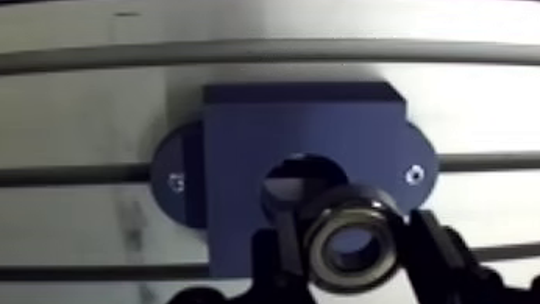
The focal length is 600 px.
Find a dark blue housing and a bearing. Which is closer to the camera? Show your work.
Dark blue housing: pixel (306, 142), depth ≈ 21.9 cm
Bearing: pixel (351, 242), depth ≈ 18.3 cm
Comparison: 18.3 < 21.9
Closer to the camera: bearing
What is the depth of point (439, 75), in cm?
23.6
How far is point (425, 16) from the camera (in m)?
0.23
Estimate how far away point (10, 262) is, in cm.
26.1
